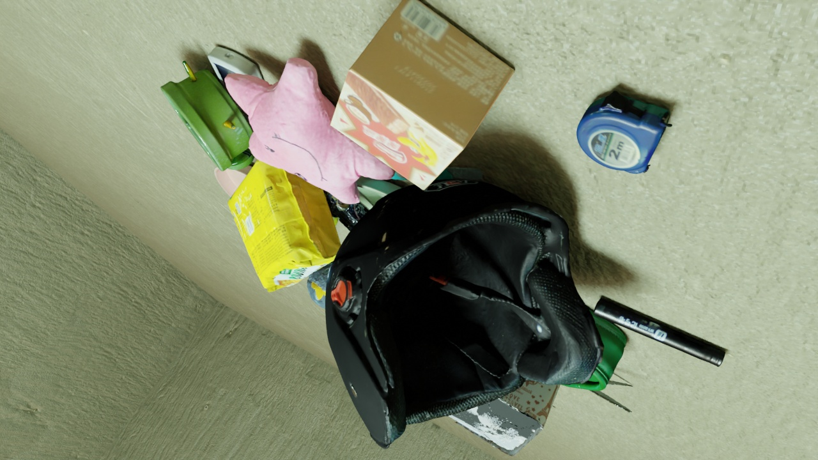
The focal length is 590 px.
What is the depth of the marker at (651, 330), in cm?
61.8
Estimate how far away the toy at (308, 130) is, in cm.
61.5
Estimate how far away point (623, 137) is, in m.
0.376
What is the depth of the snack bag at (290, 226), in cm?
77.5
